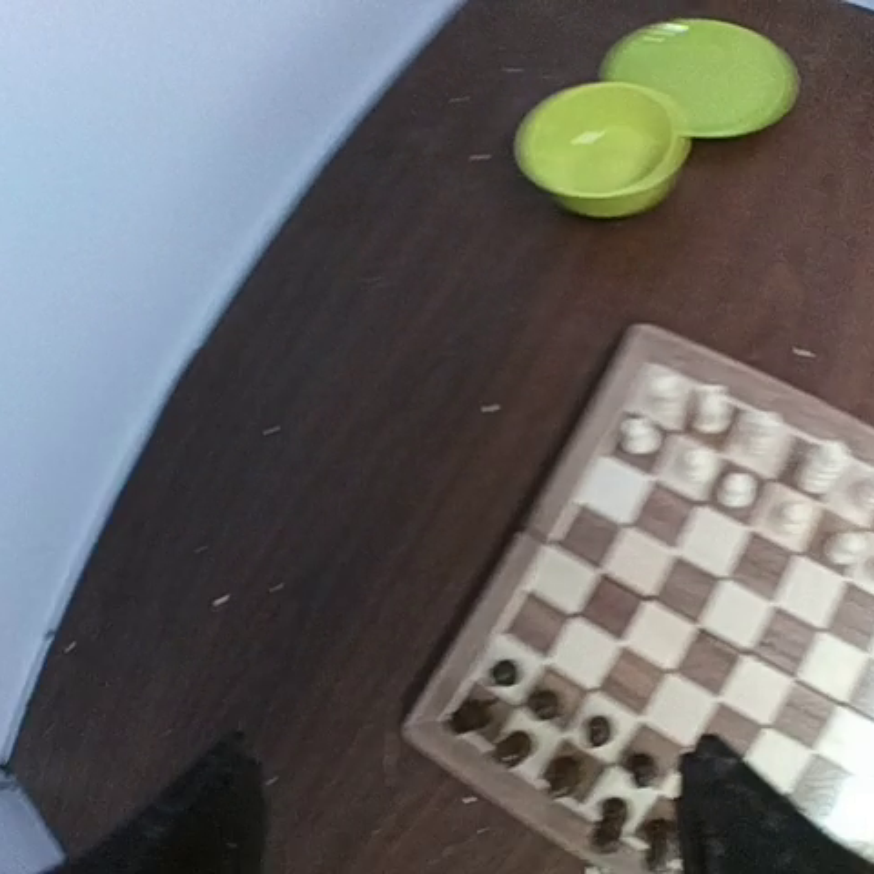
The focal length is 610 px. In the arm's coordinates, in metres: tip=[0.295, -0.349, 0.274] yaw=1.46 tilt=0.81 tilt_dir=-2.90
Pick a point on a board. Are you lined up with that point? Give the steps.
Board: at (669, 614)
Going straight down, the gripper lands at: (626, 687)
Error right in the image ≈ 0.025 m
Error up in the image ≈ 0.038 m
Image right, in the arm's axes = (cos(yaw), sin(yaw)) = (cos(1.46), sin(1.46)) = (0.111, 0.994)
Image up, in the arm's axes = (-sin(yaw), cos(yaw)) = (-0.994, 0.111)
Move = error right * image right + error up * image up = 0.025 * (0.111, 0.994) + 0.038 * (-0.994, 0.111) = (-0.035, 0.029) m
Target = tip + move = (0.295, -0.349) + (-0.035, 0.029) = (0.260, -0.320) m
Length of the move = sqrt((-0.035)^2 + 0.029^2) = 0.045 m
Lined up (within 0.02 m)? 0.045 >= 0.02, so no
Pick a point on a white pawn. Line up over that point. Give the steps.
White pawn: at (712, 408)
Going straight down, the gripper lands at: (626, 687)
Error right in the image ≈ 0.060 m
Error up in the image ≈ 0.150 m
Image right, in the arm's axes = (cos(yaw), sin(yaw)) = (cos(1.46), sin(1.46)) = (0.111, 0.994)
Image up, in the arm's axes = (-sin(yaw), cos(yaw)) = (-0.994, 0.111)
Move = error right * image right + error up * image up = 0.060 * (0.111, 0.994) + 0.150 * (-0.994, 0.111) = (-0.142, 0.076) m
Target = tip + move = (0.295, -0.349) + (-0.142, 0.076) = (0.153, -0.273) m
Length of the move = sqrt((-0.142)^2 + 0.076^2) = 0.161 m
Already lined up (within 0.02 m)? 0.161 >= 0.02, so no
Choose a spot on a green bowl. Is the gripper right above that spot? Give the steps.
Green bowl: at (603, 146)
Going straight down, the gripper lands at: (626, 687)
Error right in the image ≈ 0.020 m (as if seen from straight overhead; perspective puts the point's pixel left of the landing spot)
Error up in the image ≈ 0.374 m
Image right, in the arm's axes = (cos(yaw), sin(yaw)) = (cos(1.46), sin(1.46)) = (0.111, 0.994)
Image up, in the arm's axes = (-sin(yaw), cos(yaw)) = (-0.994, 0.111)
Move = error right * image right + error up * image up = 0.020 * (0.111, 0.994) + 0.374 * (-0.994, 0.111) = (-0.370, 0.061) m
Target = tip + move = (0.295, -0.349) + (-0.370, 0.061) = (-0.075, -0.288) m
Length of the move = sqrt((-0.370)^2 + 0.061^2) = 0.375 m
Lined up (within 0.02 m)? 0.375 >= 0.02, so no
